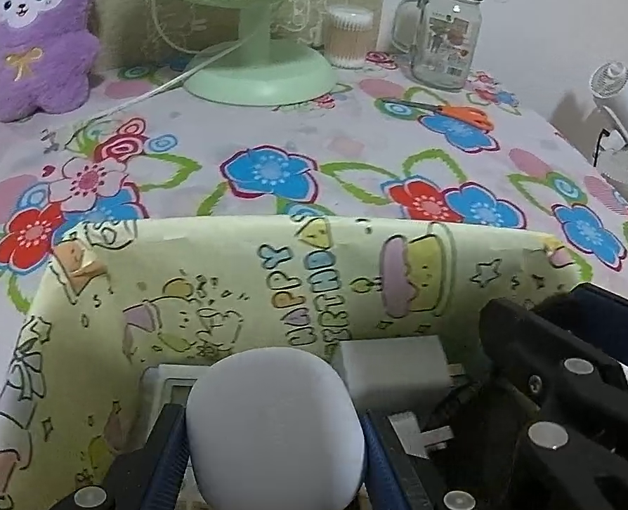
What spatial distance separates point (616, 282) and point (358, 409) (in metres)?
0.273

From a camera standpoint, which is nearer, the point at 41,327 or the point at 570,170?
the point at 41,327

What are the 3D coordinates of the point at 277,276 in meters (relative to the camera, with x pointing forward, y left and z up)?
(0.155, 0.013, -0.008)

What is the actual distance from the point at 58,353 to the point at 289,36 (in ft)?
1.784

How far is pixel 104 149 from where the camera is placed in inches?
13.53

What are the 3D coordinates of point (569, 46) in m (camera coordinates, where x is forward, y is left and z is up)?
(0.662, -0.501, 0.415)

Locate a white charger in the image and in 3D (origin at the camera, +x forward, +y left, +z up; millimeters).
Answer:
(391,371), at (167, -32, -46)

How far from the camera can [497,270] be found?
167 mm

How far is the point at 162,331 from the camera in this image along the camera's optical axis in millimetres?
169

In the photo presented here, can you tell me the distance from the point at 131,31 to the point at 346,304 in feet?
1.598

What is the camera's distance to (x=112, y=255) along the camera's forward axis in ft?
0.461

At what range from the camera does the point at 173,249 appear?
0.142 metres

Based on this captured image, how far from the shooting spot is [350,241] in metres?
0.151

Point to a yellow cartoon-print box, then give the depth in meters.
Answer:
(265, 270), 0.152 meters

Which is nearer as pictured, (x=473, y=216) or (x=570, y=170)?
(x=473, y=216)

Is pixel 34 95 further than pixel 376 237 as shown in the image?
Yes

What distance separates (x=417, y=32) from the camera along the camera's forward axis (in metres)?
0.474

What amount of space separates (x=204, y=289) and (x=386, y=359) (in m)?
0.078

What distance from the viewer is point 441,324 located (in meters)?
0.183

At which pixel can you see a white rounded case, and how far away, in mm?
(275, 438), 100 mm
